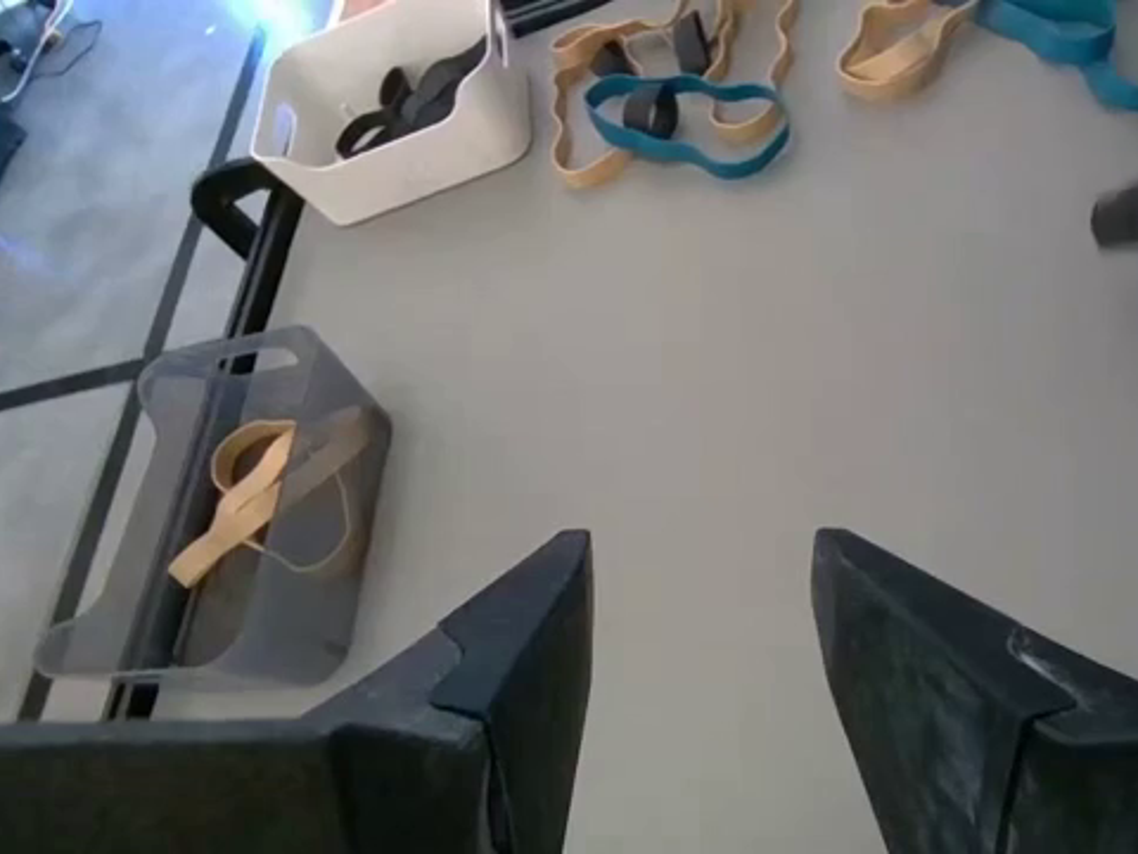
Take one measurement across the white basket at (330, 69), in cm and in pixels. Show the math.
Real size ~ 20.3 cm
Edges: (254, 157), (508, 60)
Apparent size = sqrt((508 - 254)**2 + (157 - 60)**2) = 272 px
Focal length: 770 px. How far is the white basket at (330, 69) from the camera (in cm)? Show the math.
Depth = focal length * real size / apparent size = 770 * 20.3 / 272 = 57.5 cm
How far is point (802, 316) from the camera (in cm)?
42.5
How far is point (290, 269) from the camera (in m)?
0.604
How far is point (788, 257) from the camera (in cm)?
44.8
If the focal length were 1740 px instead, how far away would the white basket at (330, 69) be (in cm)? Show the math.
Depth = focal length * real size / apparent size = 1740 * 20.3 / 272 = 129.9 cm
